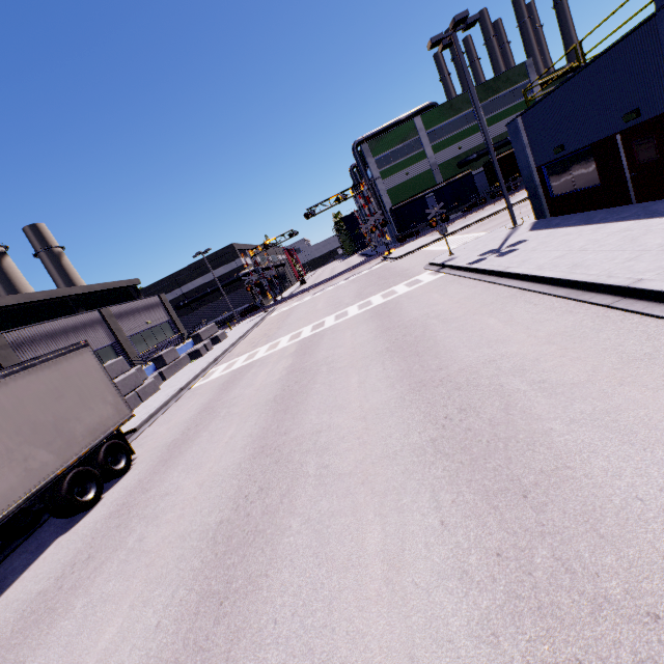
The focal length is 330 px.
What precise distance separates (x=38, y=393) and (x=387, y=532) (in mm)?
9251

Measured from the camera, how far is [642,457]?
3387mm

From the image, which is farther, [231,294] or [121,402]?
[231,294]

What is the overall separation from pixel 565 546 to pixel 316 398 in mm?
6231

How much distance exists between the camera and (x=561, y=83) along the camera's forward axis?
12203 millimetres

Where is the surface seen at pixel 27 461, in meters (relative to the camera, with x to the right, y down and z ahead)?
(-6.90, 2.93, 7.52)

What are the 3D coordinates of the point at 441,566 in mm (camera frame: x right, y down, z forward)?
(1074, 2306, 3258)

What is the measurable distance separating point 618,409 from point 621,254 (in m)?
5.75

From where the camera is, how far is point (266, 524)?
16.4 ft

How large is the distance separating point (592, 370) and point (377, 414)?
356 cm

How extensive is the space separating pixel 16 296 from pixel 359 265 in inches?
1374

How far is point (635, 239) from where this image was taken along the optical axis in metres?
8.41

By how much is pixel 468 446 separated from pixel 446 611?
2.13 m

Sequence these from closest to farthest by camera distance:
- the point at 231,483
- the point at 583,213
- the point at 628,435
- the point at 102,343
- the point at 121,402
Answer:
1. the point at 628,435
2. the point at 231,483
3. the point at 121,402
4. the point at 583,213
5. the point at 102,343

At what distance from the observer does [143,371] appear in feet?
70.1

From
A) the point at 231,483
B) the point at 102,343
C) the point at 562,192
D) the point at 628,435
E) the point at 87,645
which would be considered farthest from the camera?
the point at 102,343

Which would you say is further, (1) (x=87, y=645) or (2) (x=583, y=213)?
(2) (x=583, y=213)

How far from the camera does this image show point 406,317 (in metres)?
12.0

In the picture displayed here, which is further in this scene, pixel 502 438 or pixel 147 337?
pixel 147 337

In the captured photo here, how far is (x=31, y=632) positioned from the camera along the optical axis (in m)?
5.07

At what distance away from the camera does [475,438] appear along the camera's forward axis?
471 centimetres

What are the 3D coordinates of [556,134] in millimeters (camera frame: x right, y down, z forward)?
(9356, -8232, 13828)

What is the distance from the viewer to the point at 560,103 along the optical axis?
12953mm
